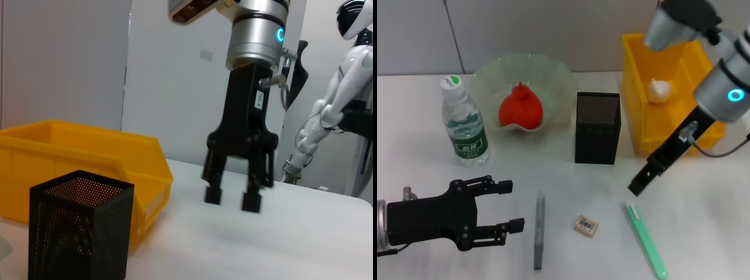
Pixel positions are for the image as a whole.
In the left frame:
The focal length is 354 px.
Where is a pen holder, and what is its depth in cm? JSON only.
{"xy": [78, 230], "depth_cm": 31.8}
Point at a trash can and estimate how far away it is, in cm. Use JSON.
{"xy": [88, 158], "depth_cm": 42.8}
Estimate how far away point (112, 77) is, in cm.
83.8
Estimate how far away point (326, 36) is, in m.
2.36
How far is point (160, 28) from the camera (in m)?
0.86
